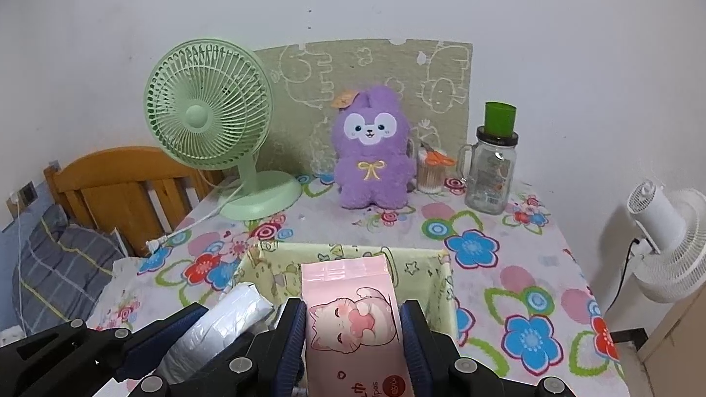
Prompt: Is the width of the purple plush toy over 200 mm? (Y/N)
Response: N

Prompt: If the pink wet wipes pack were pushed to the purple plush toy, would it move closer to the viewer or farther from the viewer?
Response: farther

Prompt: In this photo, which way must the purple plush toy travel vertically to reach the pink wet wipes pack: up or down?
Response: down

